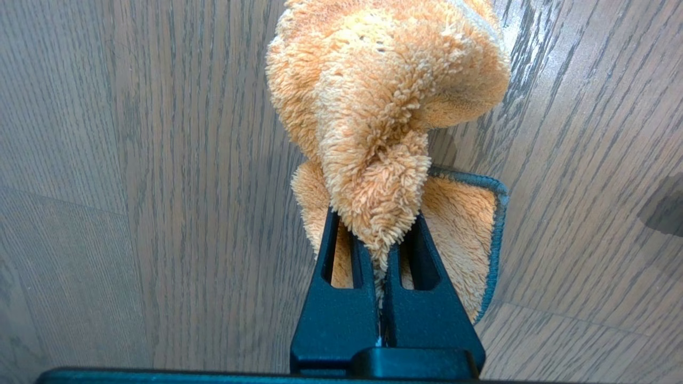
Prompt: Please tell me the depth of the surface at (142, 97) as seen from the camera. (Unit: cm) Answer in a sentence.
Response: The surface at (142, 97) lies at roughly 22 cm from the camera.

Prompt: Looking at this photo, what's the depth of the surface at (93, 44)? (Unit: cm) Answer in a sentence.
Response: The z-distance from the camera to the surface at (93, 44) is 22 cm.

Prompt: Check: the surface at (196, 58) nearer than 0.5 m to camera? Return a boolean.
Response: true

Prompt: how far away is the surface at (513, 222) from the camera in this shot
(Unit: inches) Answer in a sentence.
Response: In camera coordinates, the surface at (513, 222) has a depth of 8 in.

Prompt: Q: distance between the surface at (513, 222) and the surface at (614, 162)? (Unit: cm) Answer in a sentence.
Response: distance from the surface at (513, 222) to the surface at (614, 162) is roughly 6 cm

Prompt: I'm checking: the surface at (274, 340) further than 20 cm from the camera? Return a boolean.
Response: true

